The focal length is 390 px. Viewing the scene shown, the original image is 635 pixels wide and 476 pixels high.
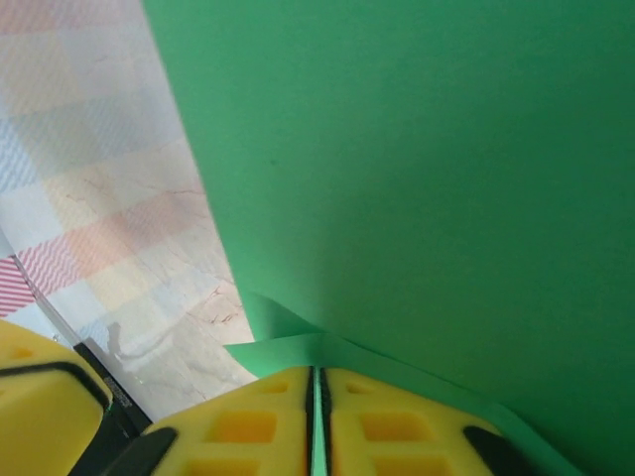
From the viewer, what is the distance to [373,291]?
6.8 centimetres

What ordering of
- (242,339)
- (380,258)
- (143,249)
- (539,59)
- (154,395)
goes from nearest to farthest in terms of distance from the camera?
(539,59) → (380,258) → (242,339) → (143,249) → (154,395)

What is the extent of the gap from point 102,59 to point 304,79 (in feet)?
0.226

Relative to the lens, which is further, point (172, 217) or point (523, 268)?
point (172, 217)

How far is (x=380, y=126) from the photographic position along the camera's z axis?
53 mm

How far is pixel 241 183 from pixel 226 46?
26 mm

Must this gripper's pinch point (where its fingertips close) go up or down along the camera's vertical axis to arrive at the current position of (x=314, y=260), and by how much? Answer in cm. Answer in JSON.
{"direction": "up", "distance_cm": 3.1}

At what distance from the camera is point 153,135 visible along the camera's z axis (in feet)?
0.321

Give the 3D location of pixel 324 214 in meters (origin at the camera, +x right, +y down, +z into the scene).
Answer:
(0.002, -0.004, 0.068)

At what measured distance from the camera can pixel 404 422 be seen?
0.069 m

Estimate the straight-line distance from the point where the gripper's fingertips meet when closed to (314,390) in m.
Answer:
0.008

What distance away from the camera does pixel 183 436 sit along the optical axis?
6.1 centimetres

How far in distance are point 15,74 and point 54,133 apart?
0.027 metres

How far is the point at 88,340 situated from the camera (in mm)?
376

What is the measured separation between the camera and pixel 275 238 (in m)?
0.082

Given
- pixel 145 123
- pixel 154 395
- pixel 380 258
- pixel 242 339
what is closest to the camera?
pixel 380 258

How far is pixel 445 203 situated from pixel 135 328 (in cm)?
20.3

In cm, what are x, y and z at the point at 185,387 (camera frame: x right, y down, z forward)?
(-6.4, 7.4, 19.5)

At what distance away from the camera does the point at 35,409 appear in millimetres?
71

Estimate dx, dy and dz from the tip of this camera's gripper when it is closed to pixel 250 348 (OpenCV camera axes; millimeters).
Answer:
(-19, -5, 16)

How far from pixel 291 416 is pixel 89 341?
0.375 meters

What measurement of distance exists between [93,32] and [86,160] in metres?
0.059

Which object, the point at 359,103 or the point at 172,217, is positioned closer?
the point at 359,103

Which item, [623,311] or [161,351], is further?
[161,351]

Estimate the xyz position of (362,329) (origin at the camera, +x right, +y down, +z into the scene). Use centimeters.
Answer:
(1.0, 1.7, 7.5)

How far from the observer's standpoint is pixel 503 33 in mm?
39

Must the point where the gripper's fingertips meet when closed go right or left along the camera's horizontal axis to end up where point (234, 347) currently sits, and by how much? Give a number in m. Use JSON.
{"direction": "left", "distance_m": 0.025}
